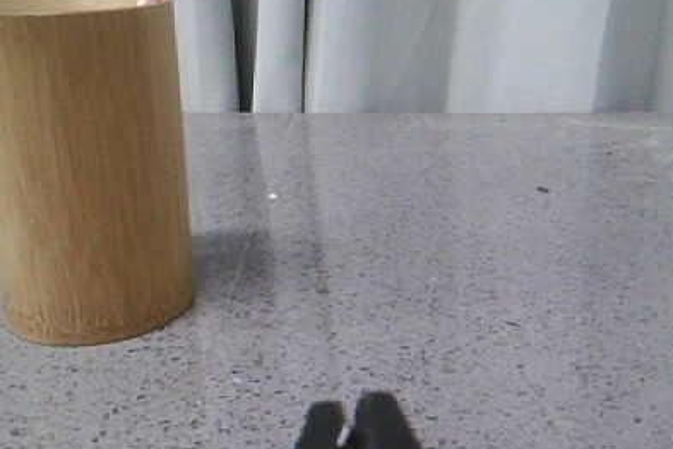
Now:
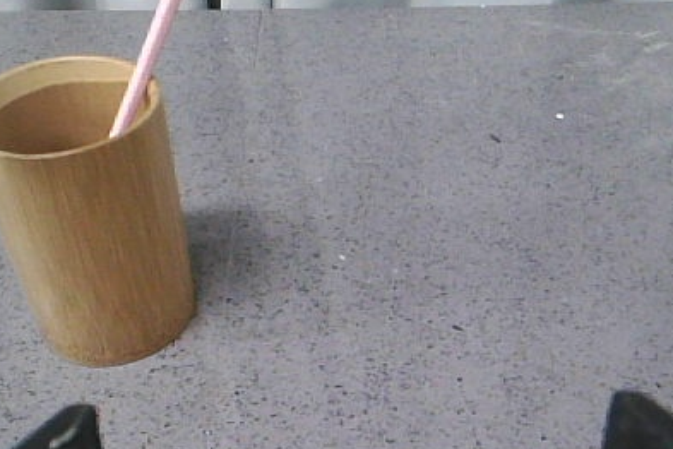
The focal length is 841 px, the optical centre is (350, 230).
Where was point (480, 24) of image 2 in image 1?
[518, 121]
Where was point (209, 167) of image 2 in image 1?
[225, 204]
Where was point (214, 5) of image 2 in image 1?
[246, 108]
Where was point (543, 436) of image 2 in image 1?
[637, 418]
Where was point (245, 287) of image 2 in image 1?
[254, 288]
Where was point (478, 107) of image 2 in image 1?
[522, 170]
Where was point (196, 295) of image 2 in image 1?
[195, 290]
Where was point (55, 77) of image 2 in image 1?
[59, 7]
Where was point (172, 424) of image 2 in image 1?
[147, 396]
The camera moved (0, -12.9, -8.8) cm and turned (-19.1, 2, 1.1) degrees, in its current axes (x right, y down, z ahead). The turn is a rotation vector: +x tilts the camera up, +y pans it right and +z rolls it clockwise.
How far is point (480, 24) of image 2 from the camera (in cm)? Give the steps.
Match in image 1: (518, 121)
Lens distortion: small
With the camera's turn undone = (518, 121) rotated by (19.1, -2, -1.1) degrees = (499, -191)
Disparity in y = -191 - 24 = -215 px
Pixels from centre = -191 - 230 = -421 px
Depth = (focal length * move down - pixels from centre * move ahead) / disparity = (841 * (-12.9) - (-421) * (-8.8)) / (-215) = (-10848.9 - 3704.8) / (-215) = -14553.7 / (-215) = 67.7 cm
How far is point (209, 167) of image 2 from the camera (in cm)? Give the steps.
Match in image 1: (225, 204)
Lens distortion: small
With the camera's turn undone = (225, 204) rotated by (19.1, -2, -1.1) degrees = (181, -89)
Disparity in y = -89 - 167 = -256 px
Pixels from centre = -89 - 230 = -319 px
Depth = (focal length * move down - pixels from centre * move ahead) / disparity = (841 * (-12.9) - (-319) * (-8.8)) / (-256) = (-10848.9 - 2807.2) / (-256) = -13656.1 / (-256) = 53.3 cm
